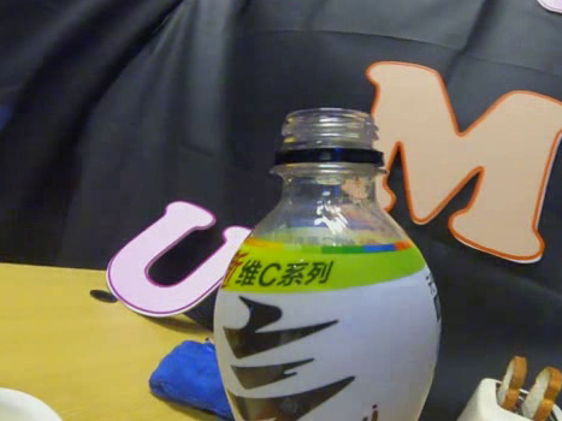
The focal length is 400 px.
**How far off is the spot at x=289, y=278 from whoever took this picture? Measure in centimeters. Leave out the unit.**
7.6

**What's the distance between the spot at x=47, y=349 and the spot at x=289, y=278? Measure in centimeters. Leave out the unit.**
51.7

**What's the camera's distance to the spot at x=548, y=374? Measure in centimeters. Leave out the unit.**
30.2

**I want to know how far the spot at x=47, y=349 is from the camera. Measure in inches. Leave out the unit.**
16.8

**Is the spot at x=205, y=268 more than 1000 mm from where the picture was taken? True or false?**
false

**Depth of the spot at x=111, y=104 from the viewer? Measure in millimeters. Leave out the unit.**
1126

